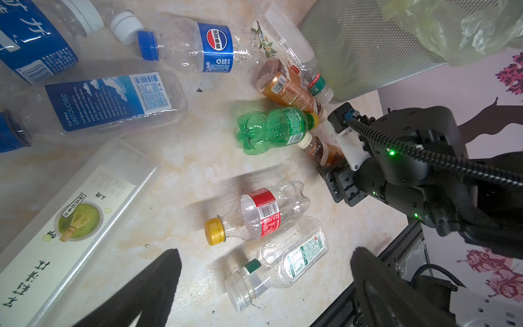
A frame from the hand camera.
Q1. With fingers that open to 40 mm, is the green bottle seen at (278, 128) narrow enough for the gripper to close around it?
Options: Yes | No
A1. No

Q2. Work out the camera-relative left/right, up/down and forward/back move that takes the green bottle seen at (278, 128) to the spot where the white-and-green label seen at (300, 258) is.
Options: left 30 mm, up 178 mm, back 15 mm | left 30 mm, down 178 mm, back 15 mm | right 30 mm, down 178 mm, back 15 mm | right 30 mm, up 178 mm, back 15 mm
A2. right 30 mm, down 178 mm, back 15 mm

